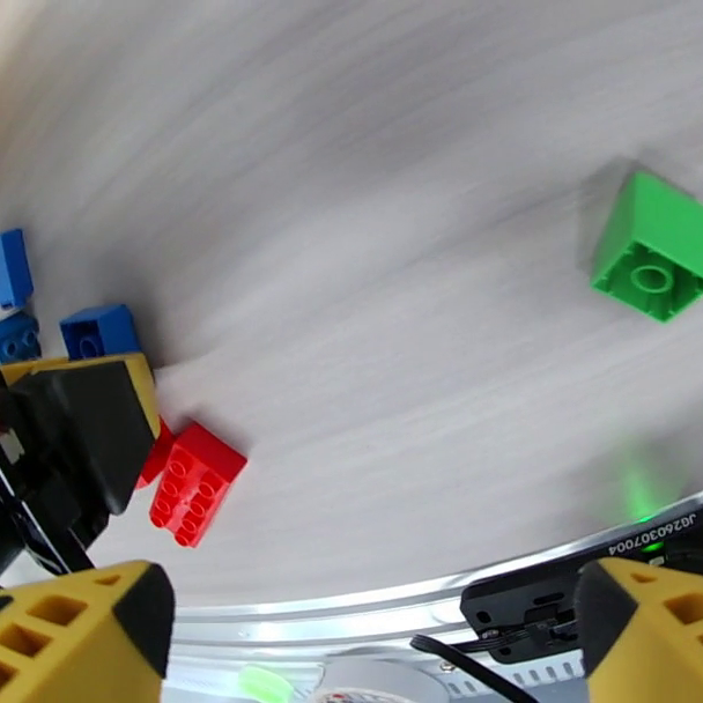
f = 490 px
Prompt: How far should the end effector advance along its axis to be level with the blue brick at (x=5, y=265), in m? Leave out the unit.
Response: 0.133

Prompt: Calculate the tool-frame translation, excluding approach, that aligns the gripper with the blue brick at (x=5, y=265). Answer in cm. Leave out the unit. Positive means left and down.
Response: (+19.9, -4.1)

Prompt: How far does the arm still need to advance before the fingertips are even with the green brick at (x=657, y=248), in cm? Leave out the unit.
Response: 5.6

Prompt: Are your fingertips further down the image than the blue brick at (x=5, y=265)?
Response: yes

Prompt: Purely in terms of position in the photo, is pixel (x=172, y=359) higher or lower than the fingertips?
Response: higher

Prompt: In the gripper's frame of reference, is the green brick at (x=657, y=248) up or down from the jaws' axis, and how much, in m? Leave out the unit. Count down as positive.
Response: -0.059

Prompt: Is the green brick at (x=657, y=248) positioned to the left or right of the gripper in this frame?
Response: right

